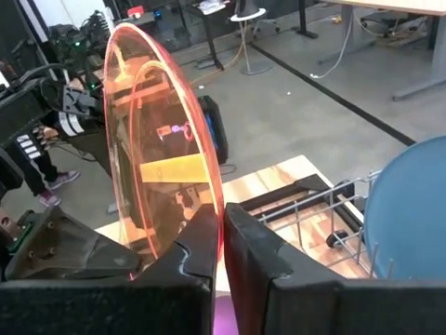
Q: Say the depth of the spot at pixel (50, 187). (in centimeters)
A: Approximately 258.4 centimeters.
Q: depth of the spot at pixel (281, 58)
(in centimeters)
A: Close to 389.1 centimeters.
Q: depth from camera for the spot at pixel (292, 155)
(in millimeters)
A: Maybe 2271 millimeters.
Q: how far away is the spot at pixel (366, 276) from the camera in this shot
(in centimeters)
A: It's 55.6 centimeters away.
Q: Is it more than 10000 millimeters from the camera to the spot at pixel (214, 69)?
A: Nope.
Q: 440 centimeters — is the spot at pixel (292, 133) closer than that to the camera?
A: Yep.
